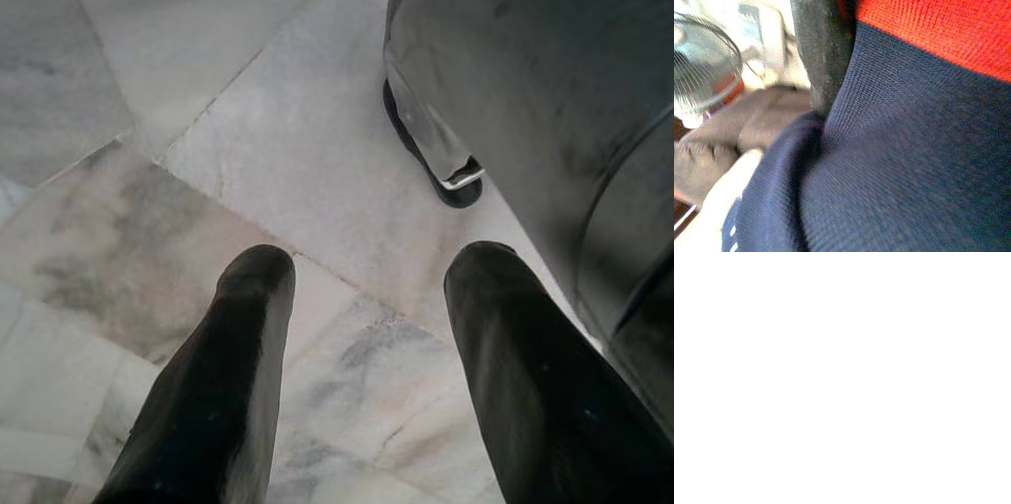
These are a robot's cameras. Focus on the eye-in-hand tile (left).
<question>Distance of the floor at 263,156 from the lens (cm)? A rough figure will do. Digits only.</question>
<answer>55</answer>
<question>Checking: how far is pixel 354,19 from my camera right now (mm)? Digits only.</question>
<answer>490</answer>
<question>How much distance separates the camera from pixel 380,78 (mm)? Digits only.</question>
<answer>512</answer>
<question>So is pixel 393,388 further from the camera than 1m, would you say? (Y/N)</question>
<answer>N</answer>
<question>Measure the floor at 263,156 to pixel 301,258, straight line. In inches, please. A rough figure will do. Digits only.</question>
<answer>6</answer>
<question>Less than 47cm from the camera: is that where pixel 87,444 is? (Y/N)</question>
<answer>N</answer>
